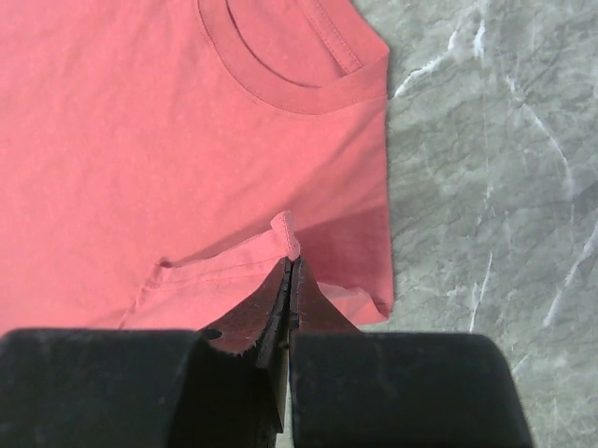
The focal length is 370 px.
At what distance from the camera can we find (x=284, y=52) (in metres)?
0.250

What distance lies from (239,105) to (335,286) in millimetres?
146

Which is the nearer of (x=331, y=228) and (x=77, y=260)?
(x=331, y=228)

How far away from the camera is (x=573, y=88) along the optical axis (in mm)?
216

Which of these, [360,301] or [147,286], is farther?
[147,286]

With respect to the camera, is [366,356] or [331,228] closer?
[366,356]

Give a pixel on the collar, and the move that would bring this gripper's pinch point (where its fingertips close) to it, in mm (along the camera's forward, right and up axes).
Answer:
[294,79], offset (102, -3, 116)

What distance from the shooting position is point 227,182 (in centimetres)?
27.1

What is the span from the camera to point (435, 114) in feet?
0.769

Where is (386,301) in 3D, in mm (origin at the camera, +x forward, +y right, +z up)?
(254, 55, -55)

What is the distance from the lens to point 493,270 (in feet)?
0.780

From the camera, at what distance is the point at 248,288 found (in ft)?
0.851

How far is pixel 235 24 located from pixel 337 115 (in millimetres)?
98

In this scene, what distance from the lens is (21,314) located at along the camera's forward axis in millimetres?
330

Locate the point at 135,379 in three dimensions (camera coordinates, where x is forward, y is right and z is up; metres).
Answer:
(0.031, -0.015, -0.014)

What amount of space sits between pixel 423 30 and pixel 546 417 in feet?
0.871

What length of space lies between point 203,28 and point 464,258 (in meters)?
0.241

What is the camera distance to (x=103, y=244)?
30.1 centimetres
